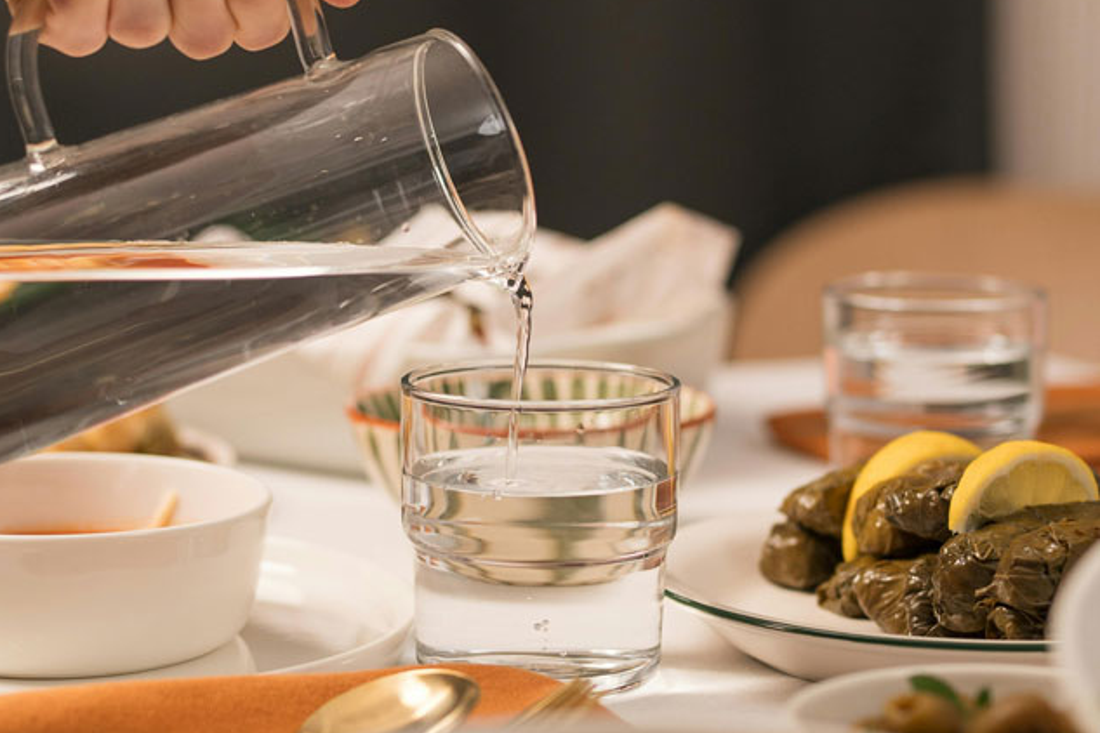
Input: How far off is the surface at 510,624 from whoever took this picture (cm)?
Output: 78 cm
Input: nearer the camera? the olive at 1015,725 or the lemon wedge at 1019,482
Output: the olive
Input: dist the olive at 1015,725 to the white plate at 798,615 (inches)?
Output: 8 in
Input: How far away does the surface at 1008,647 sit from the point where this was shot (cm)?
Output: 73 cm
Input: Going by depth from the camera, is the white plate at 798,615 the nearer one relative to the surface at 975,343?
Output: yep
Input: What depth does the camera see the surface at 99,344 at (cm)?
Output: 79 cm
